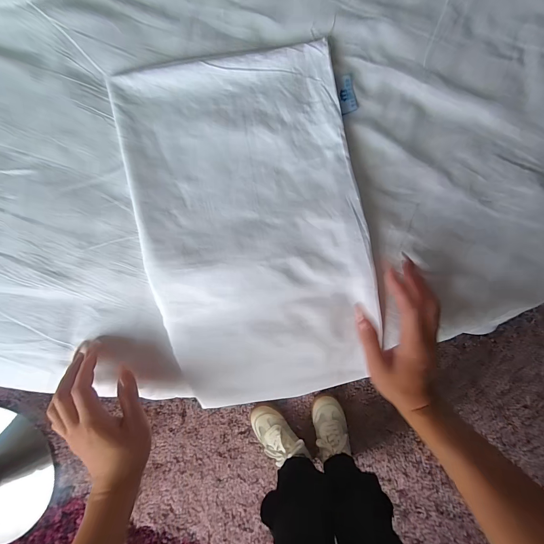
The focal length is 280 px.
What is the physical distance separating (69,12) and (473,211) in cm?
47.5

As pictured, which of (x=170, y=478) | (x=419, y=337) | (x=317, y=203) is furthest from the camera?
(x=170, y=478)

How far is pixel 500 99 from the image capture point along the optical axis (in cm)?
30.4

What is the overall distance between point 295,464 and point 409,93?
77.6cm

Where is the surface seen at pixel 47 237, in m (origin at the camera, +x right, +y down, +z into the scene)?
(-0.241, -0.037, 0.304)

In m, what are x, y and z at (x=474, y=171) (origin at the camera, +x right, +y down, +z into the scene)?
(0.225, -0.112, 0.315)

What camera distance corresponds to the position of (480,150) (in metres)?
0.31

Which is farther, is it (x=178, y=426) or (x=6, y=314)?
(x=178, y=426)

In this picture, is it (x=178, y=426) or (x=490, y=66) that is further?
(x=178, y=426)

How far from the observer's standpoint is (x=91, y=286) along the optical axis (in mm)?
313

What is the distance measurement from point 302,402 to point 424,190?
693mm

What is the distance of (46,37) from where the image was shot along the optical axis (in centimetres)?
29.0

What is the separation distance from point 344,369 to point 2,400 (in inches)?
37.68

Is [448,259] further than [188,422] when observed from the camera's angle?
No

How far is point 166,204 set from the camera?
0.985ft

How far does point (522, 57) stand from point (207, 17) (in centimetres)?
33.5

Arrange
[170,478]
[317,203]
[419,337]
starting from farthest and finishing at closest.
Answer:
[170,478] → [317,203] → [419,337]

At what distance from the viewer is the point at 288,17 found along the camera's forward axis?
29.7cm

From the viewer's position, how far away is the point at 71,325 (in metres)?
0.32

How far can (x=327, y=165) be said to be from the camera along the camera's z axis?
29.9cm

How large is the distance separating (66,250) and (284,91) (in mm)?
290

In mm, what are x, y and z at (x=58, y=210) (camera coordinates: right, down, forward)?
(-226, -65, 301)

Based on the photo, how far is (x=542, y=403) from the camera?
0.81m
